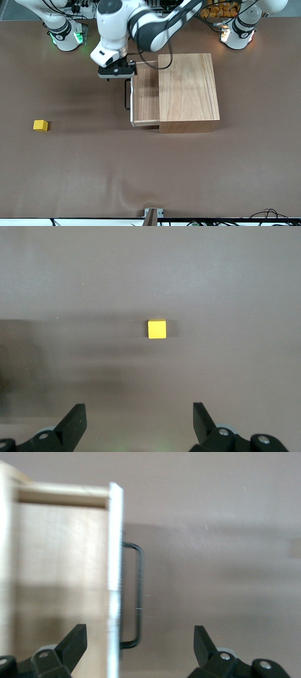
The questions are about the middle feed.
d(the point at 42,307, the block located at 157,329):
14.5 in.
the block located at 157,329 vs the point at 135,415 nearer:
The block located at 157,329.
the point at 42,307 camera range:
22.2 in.
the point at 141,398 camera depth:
24.5 in.
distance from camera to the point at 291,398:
23.2 in.
